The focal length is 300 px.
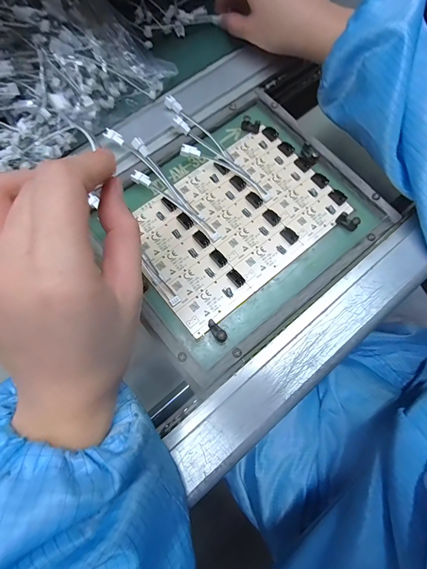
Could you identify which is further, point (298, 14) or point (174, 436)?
point (298, 14)

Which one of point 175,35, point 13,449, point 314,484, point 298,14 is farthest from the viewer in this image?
point 314,484

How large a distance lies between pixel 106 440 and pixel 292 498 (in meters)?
0.331

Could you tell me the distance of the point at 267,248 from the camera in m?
0.278

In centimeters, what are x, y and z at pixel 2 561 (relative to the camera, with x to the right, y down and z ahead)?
(-7.8, 10.3, 11.2)

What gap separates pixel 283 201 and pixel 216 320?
13.3 cm

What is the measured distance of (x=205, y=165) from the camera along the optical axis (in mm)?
300

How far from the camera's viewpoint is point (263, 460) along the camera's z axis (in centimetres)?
39.3

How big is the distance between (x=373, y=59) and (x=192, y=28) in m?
0.213

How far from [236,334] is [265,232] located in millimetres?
100

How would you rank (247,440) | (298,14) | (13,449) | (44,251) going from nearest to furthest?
(44,251)
(13,449)
(247,440)
(298,14)

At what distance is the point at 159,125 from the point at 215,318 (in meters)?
0.211

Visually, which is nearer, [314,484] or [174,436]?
[174,436]

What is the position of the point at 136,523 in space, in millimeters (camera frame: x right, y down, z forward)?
(-40, 125, 157)

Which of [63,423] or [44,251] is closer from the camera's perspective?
[44,251]

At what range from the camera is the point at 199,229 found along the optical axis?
0.279m

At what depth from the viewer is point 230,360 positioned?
240 mm

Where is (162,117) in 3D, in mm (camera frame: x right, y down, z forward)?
(-53, -175, 315)

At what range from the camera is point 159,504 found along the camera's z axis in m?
0.178

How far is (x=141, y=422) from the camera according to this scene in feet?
0.556

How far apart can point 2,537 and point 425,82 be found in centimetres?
38.6

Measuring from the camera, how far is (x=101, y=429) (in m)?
0.161

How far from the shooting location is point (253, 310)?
0.853ft
